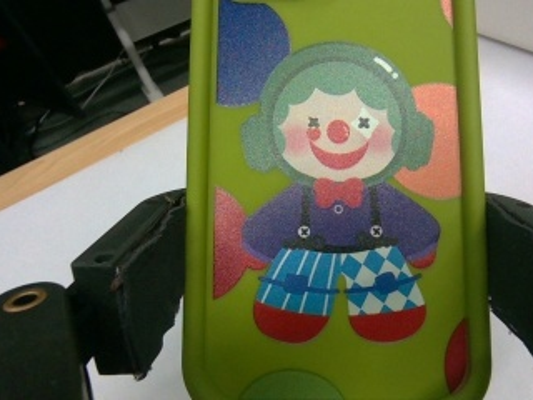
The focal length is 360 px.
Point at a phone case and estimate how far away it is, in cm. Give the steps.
Location: (335, 312)
Endpoints: (189, 200), (483, 200)
Size in the image = 483 − 189 = 294 px
Real size ≈ 6.7 cm
Distance = focal length × real size / size in the image = 360 × 6.7 / 294 = 8.2 cm
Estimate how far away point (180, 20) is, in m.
1.564
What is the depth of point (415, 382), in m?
0.083
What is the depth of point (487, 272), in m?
0.084
